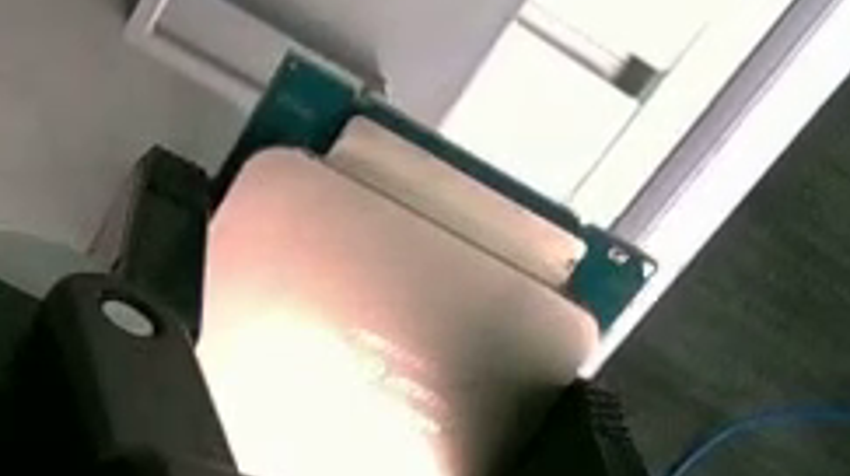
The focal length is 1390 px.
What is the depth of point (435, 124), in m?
0.320
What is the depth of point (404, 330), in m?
0.147
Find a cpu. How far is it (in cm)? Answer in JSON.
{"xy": [383, 323], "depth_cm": 14.7}
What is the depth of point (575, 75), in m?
0.321
